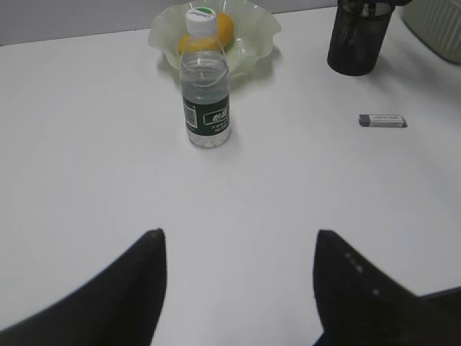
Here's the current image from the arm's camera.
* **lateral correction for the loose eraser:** right
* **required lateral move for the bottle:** left
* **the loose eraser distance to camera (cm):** 49.1
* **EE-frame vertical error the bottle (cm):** up: 0.9
